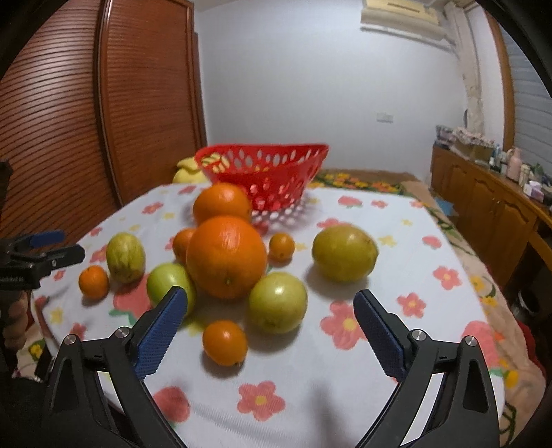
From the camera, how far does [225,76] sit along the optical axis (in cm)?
182.9

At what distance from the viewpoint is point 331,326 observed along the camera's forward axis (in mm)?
170

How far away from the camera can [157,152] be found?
946 mm

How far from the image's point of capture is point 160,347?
0.075 m

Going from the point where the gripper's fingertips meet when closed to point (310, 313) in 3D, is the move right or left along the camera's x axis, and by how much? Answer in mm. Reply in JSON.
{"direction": "right", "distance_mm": 37}

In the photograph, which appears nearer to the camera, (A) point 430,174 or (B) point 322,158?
(B) point 322,158

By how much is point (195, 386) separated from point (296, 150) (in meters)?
0.449

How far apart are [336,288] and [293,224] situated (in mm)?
138

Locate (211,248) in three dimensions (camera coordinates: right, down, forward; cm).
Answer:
(-4.7, 1.6, 16.4)

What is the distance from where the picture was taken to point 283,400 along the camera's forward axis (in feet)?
0.378

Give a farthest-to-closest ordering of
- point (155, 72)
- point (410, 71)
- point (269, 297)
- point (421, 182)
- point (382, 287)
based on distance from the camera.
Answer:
point (410, 71) > point (421, 182) > point (155, 72) > point (382, 287) > point (269, 297)

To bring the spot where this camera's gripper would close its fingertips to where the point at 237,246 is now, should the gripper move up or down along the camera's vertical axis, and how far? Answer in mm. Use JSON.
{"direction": "up", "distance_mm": 22}

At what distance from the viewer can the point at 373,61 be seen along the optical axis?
54.55 inches

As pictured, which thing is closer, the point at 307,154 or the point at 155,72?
the point at 307,154

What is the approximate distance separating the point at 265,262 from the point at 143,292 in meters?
0.153

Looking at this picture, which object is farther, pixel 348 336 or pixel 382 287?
pixel 382 287

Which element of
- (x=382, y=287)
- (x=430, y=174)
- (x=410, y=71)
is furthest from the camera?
(x=430, y=174)

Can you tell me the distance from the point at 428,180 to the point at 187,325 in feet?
8.065

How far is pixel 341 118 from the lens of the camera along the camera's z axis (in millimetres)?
1806

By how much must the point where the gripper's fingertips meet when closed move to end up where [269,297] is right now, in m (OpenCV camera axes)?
(-0.002, 0.015, 0.022)

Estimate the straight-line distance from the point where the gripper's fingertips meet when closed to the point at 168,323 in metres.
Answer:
0.066

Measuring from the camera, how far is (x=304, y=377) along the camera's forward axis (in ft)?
0.429

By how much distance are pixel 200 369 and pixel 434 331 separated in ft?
0.705

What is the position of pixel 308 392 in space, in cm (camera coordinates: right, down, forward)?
(2.8, 12.0, 11.9)

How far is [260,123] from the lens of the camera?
6.721ft

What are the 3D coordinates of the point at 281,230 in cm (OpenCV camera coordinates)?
(1.7, 0.3, 31.2)

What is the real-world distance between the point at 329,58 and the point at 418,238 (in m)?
2.092
